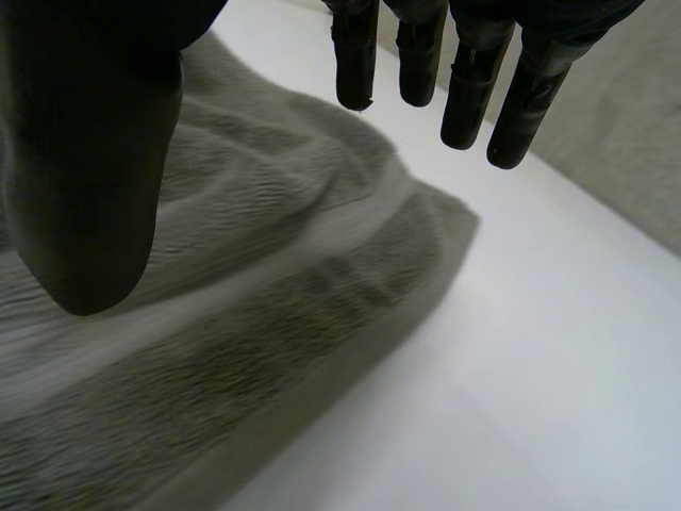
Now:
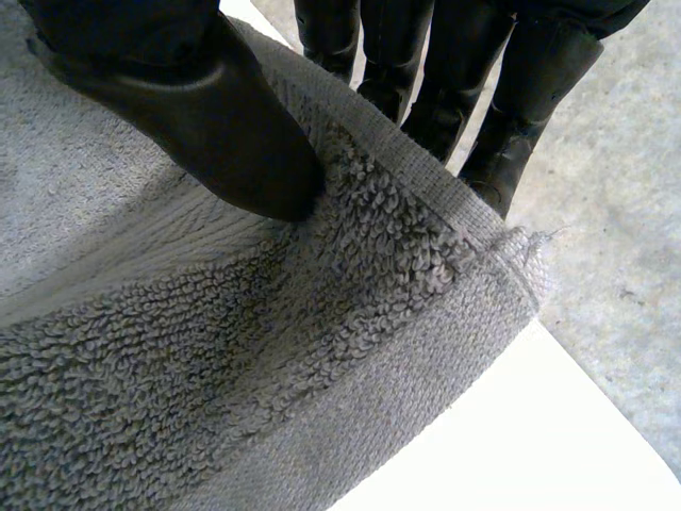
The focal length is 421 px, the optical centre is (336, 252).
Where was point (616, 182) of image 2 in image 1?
out of view
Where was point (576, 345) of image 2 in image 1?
out of view
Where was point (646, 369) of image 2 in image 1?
out of view
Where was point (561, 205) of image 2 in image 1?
out of view
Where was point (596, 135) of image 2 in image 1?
out of view
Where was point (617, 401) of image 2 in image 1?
out of view
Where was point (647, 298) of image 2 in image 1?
out of view
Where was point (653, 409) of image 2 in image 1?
out of view
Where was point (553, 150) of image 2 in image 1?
out of view
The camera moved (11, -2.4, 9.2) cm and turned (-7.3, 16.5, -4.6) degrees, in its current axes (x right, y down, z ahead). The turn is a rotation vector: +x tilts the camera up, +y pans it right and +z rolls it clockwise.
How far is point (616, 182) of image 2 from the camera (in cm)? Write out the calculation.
In image 1: out of view, so can't triangulate
Depth by eye ≈ 49.5 cm
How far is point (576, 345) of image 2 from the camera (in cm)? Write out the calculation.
In image 1: out of view, so can't triangulate
Depth by eye ≈ 56.3 cm
